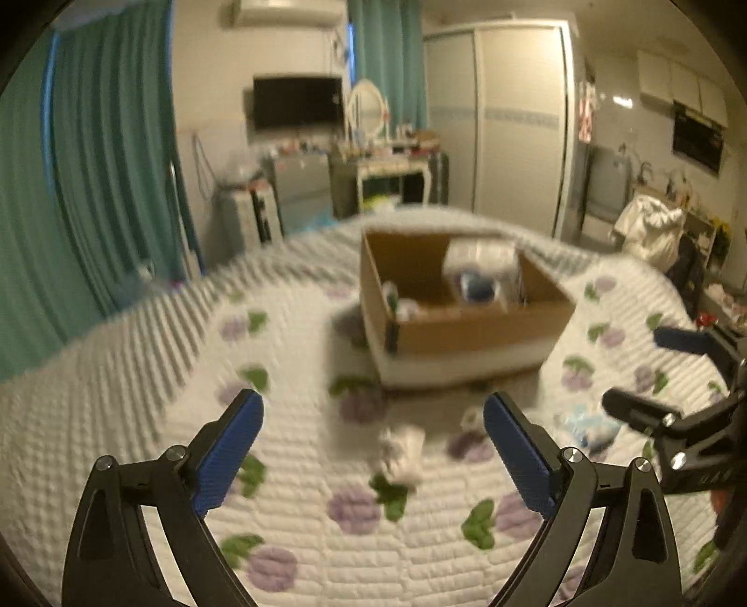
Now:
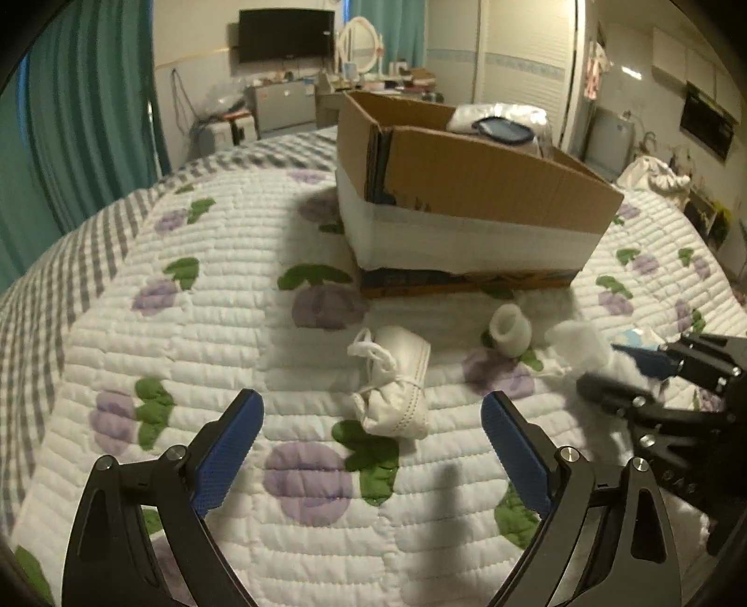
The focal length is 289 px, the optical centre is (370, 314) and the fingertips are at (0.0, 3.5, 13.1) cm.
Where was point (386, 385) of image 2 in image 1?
[399, 455]
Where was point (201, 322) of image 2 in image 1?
[278, 416]
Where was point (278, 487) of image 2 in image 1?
[338, 515]
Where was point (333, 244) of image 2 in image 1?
[362, 359]
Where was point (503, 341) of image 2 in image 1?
[474, 428]
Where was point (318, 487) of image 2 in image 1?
[361, 513]
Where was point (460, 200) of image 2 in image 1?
[444, 349]
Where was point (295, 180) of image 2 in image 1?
[328, 297]
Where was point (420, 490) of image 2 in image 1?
[419, 513]
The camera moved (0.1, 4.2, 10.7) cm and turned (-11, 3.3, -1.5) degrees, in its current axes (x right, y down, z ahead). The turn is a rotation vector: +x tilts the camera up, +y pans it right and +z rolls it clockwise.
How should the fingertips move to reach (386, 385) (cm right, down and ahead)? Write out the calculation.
In image 1: (399, 455)
Lens distortion: small
Without the rotation = (399, 455) rotated by (11, -3.3, 1.5) degrees = (378, 392)
Parallax in x = 378 − 386 = -8 px, too small to triangulate
Depth ≈ 12.9 cm
Right of the camera = (x − centre x) × depth ÷ focal length = (386 − 370) × 12.9 ÷ 289 = 0.7 cm
Down from the camera = (y − centre y) × depth ÷ focal length = (385 − 314) × 12.9 ÷ 289 = 3.2 cm
From the fingertips = (right, down, depth) − fingertips = (0.7, 3.2, 12.9) − (0.0, 3.5, 13.1) = (0.7, -0.3, -0.2) cm
Between the fingers? yes
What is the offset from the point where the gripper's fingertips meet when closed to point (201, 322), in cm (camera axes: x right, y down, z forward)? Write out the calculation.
In image 1: (278, 416)
Lens distortion: too large to triangulate
Depth ≈ 16.7 cm
Right of the camera ≈ -11.1 cm
Down from the camera ≈ 0.5 cm
From the fingertips = (right, down, depth) − fingertips = (-11.1, 0.5, 16.7) − (0.0, 3.5, 13.1) = (-11.1, -3.0, 3.6) cm
Between the fingers? no
